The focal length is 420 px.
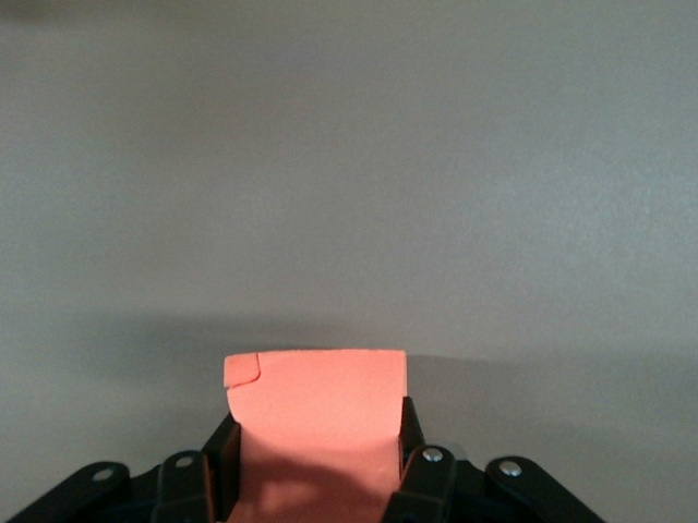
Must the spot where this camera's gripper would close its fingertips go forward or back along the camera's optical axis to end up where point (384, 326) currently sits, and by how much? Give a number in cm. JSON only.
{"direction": "forward", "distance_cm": 4.7}

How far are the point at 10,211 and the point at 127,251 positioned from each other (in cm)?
7.9

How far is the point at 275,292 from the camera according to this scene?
220 mm

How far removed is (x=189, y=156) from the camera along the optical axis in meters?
0.229

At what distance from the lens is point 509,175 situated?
0.205m

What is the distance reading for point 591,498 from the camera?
0.194 meters

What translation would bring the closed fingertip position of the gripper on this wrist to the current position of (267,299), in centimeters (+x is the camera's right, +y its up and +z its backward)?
(-3.3, 4.1, -5.7)

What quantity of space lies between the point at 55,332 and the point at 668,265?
320 mm

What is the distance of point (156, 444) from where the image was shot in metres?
0.227

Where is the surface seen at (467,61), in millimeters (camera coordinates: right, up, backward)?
(58, 101, -209)

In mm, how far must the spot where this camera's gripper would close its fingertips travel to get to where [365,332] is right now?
57

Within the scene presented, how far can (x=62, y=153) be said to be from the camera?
9.48 inches

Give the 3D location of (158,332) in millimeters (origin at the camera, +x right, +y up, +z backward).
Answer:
(-105, -38, -229)

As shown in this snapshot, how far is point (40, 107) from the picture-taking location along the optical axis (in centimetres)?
24.4

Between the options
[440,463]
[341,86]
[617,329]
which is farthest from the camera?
[341,86]

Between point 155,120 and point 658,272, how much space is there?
26.8 centimetres

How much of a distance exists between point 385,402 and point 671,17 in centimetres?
22.0

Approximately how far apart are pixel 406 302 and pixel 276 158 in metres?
0.101

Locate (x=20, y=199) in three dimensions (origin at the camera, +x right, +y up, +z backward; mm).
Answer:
(-193, 37, -244)

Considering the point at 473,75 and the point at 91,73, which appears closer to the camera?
the point at 473,75

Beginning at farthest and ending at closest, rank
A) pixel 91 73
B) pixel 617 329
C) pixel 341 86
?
pixel 91 73 > pixel 341 86 > pixel 617 329

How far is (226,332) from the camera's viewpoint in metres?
0.223

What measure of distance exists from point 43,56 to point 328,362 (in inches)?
10.03

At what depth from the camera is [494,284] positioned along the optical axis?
0.204 meters

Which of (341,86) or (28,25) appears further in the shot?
(28,25)

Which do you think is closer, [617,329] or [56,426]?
[617,329]

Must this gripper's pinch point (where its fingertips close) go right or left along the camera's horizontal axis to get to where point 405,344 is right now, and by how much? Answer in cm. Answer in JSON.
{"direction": "right", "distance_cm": 3.7}
